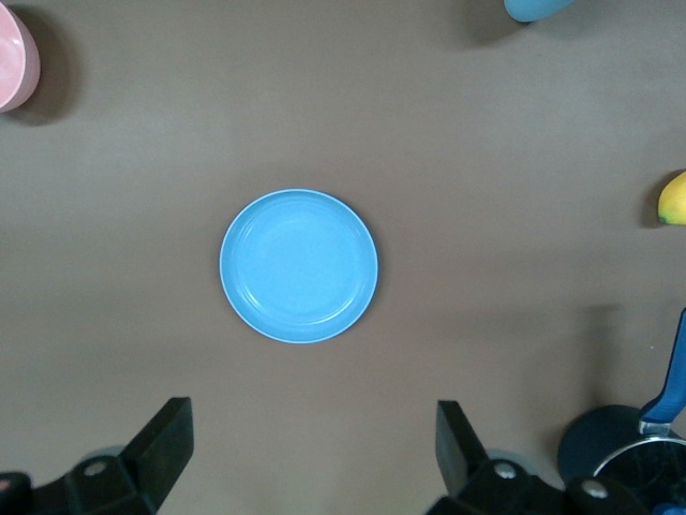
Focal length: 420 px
What distance is the light blue plate near (300,266) from the camera at, in millimetres?
543 mm
Please determine how far apart the spot at pixel (658,260) and the light blue plate near (300,266) are. Answer in millimetres.
470 mm
What depth would a depth sensor at the camera report for the spot at pixel (319,142), in millimetres?
518 mm
Taking depth into account, what's the distance between the spot at pixel (339,56) and the spot at pixel (489,67), in millimetres?
182 mm
Depth of the spot at pixel (573,455) from the viewer, in millimetres?
555 mm
From where this photo was taken, how far away is the spot at pixel (195,127), in millimetres?
516 mm
